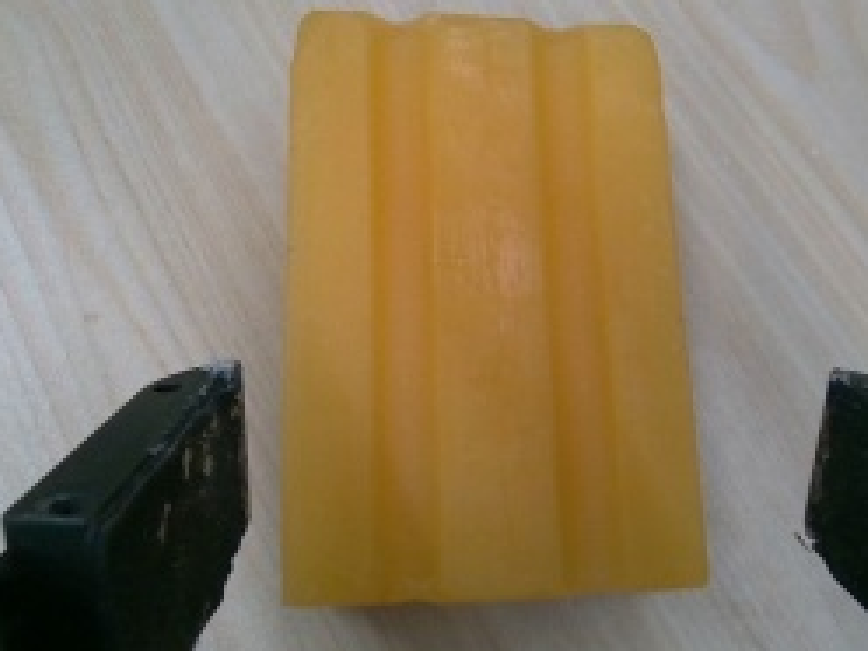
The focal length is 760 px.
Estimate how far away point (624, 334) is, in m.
0.134
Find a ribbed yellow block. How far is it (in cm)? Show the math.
Position in the image: (495, 481)
Endpoints: (495, 19), (495, 596)
Apparent size = 596 − 19 = 577 px
Physical size ≈ 10.5 cm
Depth = focal length × physical size / apparent size = 760 × 10.5 / 577 = 13.8 cm
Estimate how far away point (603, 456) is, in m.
0.131
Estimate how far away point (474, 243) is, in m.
0.134
